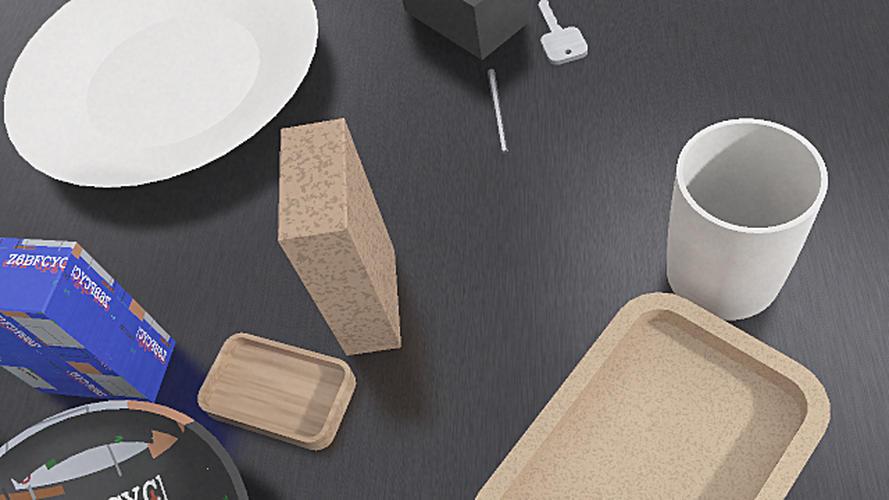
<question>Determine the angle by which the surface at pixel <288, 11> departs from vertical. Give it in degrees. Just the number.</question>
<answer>65</answer>
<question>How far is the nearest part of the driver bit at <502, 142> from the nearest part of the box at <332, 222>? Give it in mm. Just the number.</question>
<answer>82</answer>
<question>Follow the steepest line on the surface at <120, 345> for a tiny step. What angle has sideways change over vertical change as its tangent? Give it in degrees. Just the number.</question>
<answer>0</answer>
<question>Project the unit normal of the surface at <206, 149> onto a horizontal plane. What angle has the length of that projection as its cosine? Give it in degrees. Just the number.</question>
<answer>65</answer>
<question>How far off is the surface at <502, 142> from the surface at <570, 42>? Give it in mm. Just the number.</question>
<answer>84</answer>
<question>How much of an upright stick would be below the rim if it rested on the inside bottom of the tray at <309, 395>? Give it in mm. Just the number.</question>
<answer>9</answer>
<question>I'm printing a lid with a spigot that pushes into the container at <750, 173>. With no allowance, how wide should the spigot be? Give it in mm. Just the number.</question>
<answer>53</answer>
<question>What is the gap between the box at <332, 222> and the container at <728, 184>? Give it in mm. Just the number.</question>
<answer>130</answer>
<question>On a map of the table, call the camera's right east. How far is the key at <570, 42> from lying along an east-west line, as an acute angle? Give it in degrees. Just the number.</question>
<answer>76</answer>
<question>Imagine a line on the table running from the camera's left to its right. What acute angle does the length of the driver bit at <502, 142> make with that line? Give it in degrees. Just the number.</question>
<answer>85</answer>
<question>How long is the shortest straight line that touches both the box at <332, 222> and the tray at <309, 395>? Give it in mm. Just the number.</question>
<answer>6</answer>
